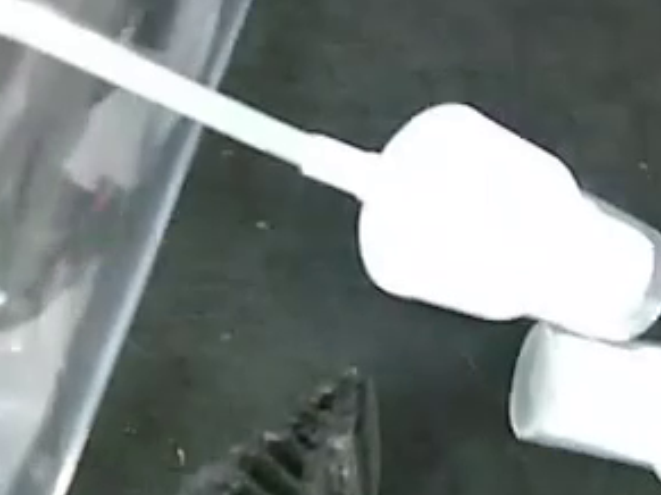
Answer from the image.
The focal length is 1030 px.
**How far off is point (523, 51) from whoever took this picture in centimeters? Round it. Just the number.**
14

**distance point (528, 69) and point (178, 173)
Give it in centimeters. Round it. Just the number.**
5

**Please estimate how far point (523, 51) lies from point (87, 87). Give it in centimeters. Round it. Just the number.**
6

